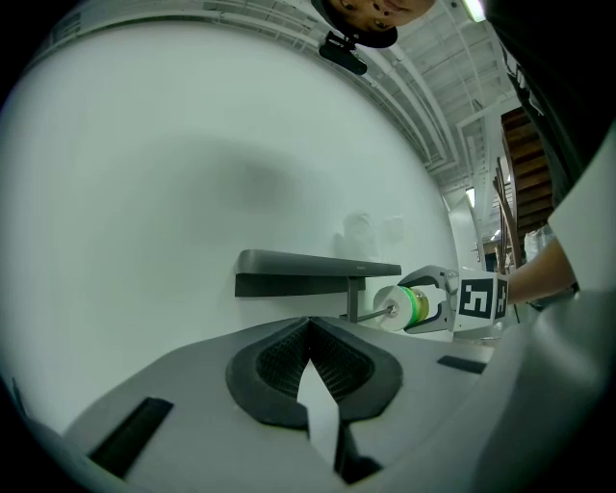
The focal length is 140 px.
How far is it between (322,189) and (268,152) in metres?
0.141

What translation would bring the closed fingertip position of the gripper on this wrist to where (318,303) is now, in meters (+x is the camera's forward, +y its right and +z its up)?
(0.140, 0.009, -0.051)

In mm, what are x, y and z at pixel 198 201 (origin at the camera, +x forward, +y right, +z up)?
(176, -159, 64)

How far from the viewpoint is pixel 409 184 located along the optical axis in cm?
76.7

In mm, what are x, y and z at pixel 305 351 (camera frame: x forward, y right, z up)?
(95, -2, -80)

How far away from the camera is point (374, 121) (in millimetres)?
751

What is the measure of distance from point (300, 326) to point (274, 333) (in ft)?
0.070

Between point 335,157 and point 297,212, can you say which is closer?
point 297,212

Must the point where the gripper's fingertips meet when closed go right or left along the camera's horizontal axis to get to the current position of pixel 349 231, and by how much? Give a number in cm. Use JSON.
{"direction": "right", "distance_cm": 8.9}

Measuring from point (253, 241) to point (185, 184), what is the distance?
13.8 cm

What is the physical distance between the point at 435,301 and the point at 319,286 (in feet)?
2.882

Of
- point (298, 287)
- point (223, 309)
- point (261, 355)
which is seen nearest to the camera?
point (261, 355)

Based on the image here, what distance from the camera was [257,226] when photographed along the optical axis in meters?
0.219

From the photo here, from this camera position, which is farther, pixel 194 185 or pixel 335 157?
pixel 335 157

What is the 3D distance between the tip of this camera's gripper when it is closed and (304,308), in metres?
0.136

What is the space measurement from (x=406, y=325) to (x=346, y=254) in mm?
192

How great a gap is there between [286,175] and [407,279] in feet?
1.070

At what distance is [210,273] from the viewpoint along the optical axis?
6.71 inches

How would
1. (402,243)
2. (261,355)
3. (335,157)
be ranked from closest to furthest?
1. (261,355)
2. (335,157)
3. (402,243)

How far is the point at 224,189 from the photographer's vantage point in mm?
200

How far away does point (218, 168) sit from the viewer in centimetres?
19.8

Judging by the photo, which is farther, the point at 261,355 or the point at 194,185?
the point at 194,185

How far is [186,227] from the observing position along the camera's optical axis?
0.534 feet

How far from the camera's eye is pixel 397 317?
0.237 metres

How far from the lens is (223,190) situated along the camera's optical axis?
7.84 inches

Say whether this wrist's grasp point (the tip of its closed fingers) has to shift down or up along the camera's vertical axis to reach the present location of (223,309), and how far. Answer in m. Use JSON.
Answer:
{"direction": "down", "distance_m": 0.032}

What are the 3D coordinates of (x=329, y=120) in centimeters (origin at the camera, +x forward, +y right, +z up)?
(41.6, 7.4, 44.3)
